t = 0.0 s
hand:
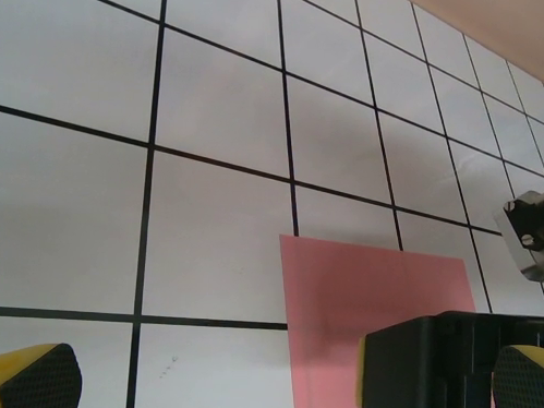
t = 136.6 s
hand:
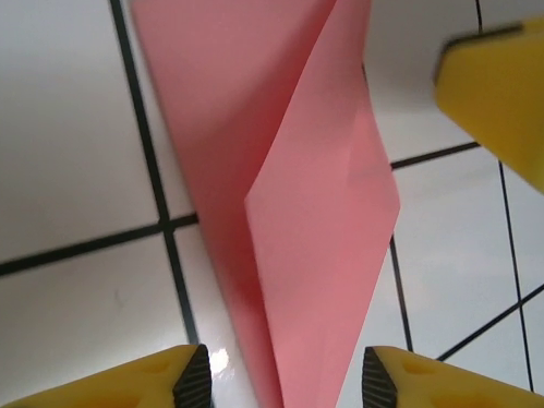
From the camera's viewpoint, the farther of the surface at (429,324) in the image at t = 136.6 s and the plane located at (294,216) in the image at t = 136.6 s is the surface at (429,324) in the image at t = 136.6 s.
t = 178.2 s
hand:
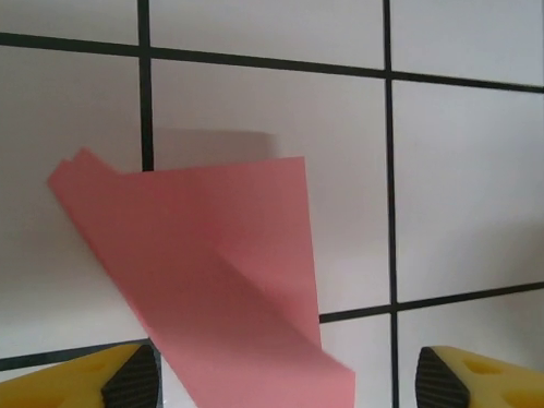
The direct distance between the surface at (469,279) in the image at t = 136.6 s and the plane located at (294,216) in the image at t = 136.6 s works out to 12 centimeters.
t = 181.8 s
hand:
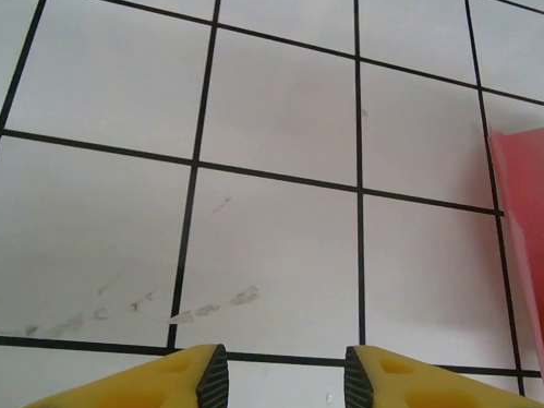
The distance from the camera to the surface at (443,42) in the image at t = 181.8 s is 33 centimeters.
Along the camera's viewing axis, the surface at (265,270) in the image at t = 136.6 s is 16 centimeters out.
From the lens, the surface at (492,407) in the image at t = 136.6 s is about 7 centimeters away.
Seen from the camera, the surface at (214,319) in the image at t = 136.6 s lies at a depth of 15 centimeters.
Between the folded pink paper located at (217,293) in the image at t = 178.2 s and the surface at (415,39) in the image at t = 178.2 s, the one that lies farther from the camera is the surface at (415,39) in the image at t = 178.2 s.
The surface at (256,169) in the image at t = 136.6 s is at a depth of 16 centimeters.
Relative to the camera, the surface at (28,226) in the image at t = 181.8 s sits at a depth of 21 centimeters.
